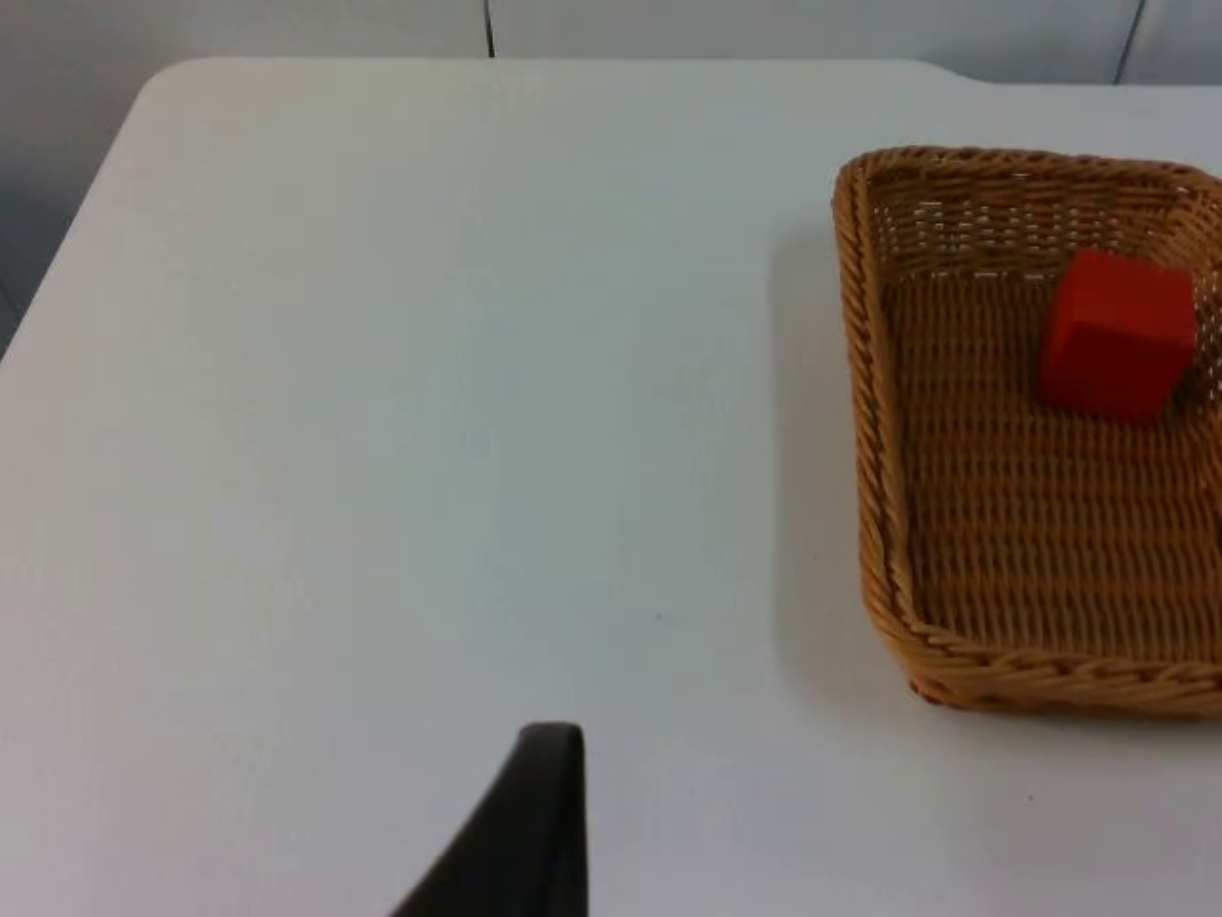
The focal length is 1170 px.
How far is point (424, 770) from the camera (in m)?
0.420
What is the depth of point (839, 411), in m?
0.537
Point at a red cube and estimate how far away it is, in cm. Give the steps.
Position in the image: (1121, 323)
Opposite edges: (1103, 416), (1135, 261)
Span in the image = sqrt((1135 - 1103)^2 + (416 - 261)^2) = 158 px
Actual span: about 6.7 cm
Depth = focal length * actual span / span in the image = 1170 * 6.7 / 158 = 49.6 cm
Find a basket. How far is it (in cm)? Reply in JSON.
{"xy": [1041, 543], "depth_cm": 47.8}
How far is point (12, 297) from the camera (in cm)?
86.0
